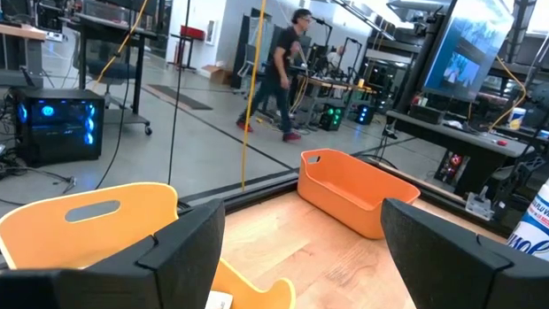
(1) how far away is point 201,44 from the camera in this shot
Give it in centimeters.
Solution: 489.2 cm.
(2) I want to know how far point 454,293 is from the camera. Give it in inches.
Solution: 2.7 in.
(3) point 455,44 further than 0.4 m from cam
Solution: Yes.
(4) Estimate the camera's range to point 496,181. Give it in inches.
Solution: 25.3 in.
